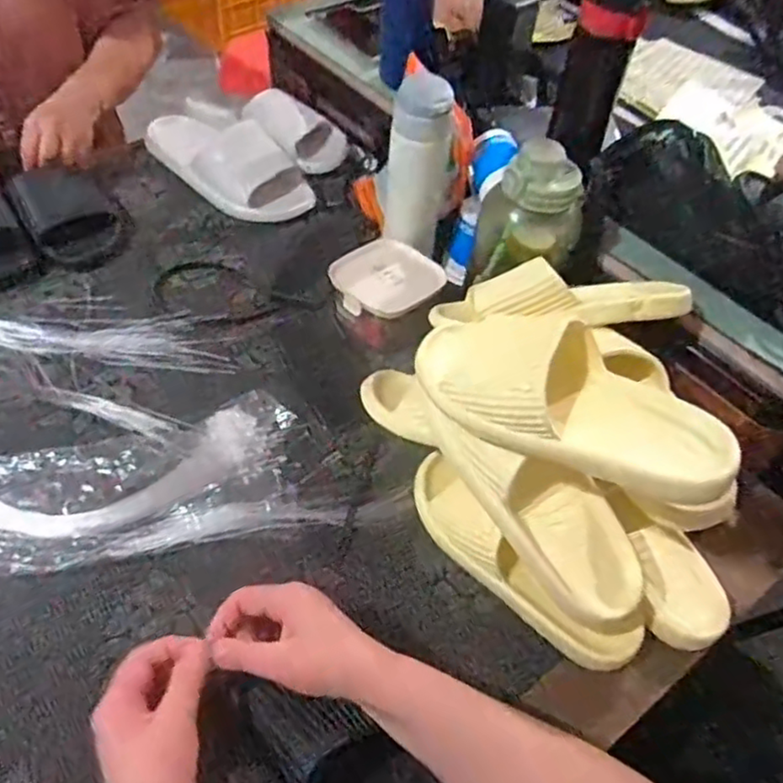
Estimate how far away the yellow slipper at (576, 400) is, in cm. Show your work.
Edges: (423, 339), (740, 458)
True size across the line of sight ≈ 25.5 cm
Size in pixels = √((740 − 423)² + (458 − 339)²) = 339 px
Focal length ≈ 670 px
Depth = focal length × true size / size in pixels = 670 × 25.5 / 339 = 50.4 cm
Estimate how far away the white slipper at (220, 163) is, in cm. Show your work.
Edges: (167, 115), (293, 219)
True size across the line of sight ≈ 22.0 cm
Size in pixels = √((293 − 167)² + (219 − 115)²) = 163 px
Depth = focal length × true size / size in pixels = 670 × 22.0 / 163 = 90.4 cm
